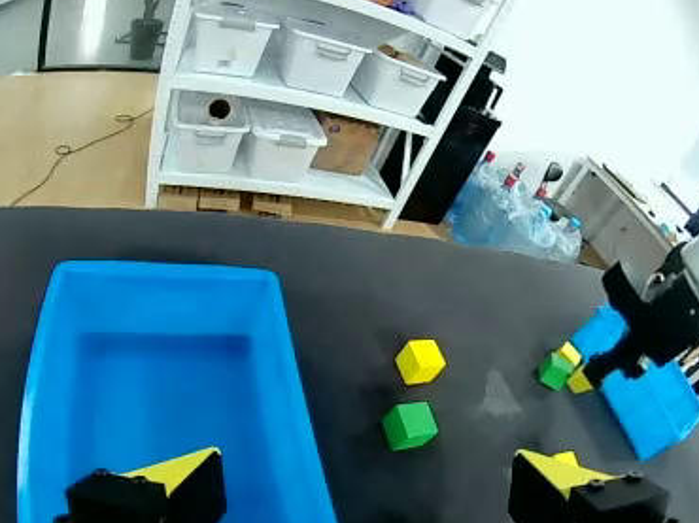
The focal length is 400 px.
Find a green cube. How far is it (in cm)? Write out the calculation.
Location: (409, 425)
Edge pixels: (385, 433), (434, 417)
Size in pixels = sqrt((434 - 385)^2 + (433 - 417)^2) = 52 px
Real size ≈ 4.1 cm
Distance from the camera = focal length * real size / size in pixels = 400 * 4.1 / 52 = 31.5 cm
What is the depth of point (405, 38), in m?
1.62
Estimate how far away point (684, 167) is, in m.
2.38
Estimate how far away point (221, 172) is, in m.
1.45
